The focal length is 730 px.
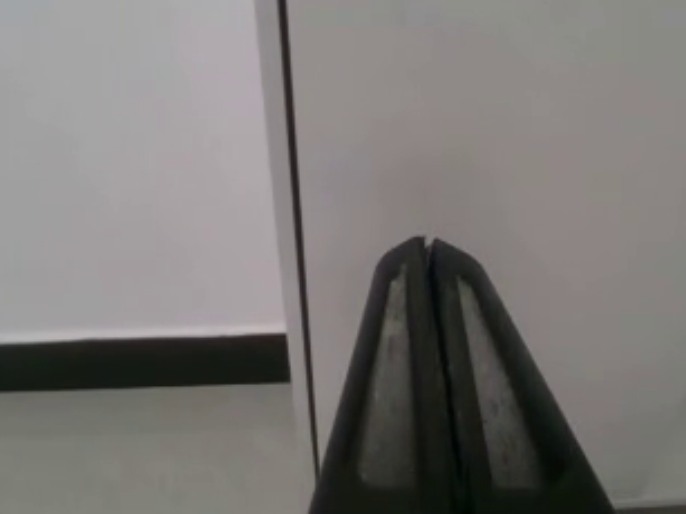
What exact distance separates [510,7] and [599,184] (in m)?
0.098

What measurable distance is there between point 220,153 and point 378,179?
0.314 metres

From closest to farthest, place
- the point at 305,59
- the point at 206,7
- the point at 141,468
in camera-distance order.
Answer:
1. the point at 305,59
2. the point at 206,7
3. the point at 141,468

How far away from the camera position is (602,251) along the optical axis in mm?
362

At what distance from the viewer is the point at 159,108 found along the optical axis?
1.930 ft

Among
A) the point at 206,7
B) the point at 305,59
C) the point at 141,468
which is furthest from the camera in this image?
the point at 141,468

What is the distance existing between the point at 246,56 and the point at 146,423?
0.377 metres

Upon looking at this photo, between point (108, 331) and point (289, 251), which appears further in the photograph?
point (108, 331)

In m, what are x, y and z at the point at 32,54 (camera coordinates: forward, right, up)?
(0.560, -0.229, 0.149)

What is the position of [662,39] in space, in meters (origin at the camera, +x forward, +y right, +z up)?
(0.295, 0.128, 0.087)

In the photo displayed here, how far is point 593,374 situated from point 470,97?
0.650ft

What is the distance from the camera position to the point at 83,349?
730 mm

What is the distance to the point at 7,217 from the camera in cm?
64.6

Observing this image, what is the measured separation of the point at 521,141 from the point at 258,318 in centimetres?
45.0

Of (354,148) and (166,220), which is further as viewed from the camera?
(166,220)

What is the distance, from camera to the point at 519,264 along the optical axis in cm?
36.3

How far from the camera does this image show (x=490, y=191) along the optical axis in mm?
335

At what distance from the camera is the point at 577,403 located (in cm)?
43.4

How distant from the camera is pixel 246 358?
74.2cm

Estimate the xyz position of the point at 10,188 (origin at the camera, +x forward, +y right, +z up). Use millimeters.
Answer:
(629, -278, 56)

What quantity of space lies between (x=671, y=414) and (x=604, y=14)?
273 millimetres

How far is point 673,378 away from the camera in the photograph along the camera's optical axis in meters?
0.427
